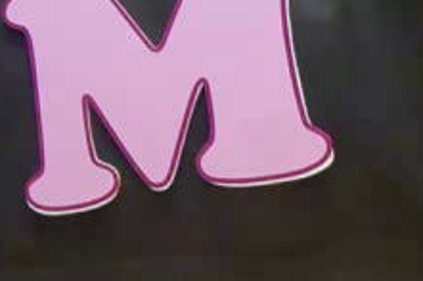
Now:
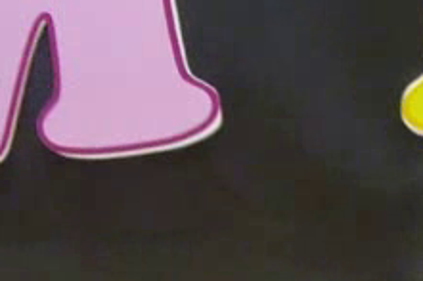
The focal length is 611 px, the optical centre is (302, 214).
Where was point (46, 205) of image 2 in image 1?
[198, 224]
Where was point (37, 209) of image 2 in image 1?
[190, 227]
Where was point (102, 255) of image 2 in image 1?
[241, 262]
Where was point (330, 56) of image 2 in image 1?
[411, 109]
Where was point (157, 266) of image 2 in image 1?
[284, 271]
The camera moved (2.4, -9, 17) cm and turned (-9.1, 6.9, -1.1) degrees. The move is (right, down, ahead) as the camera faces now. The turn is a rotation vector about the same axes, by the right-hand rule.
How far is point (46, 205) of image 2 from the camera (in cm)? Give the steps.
Match in image 1: (198, 224)
Lens distortion: too large to triangulate
Depth: about 49.9 cm
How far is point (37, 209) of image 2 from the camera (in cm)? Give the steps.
Match in image 1: (190, 227)
Lens distortion: too large to triangulate
Depth: about 49.8 cm
